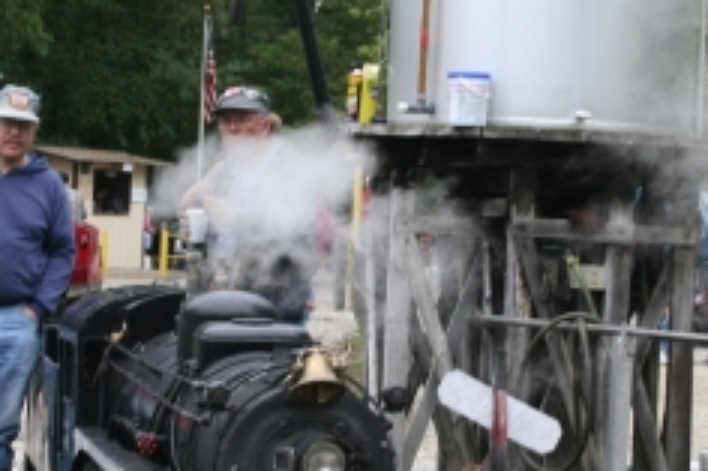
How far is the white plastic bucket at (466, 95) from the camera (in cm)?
842.2
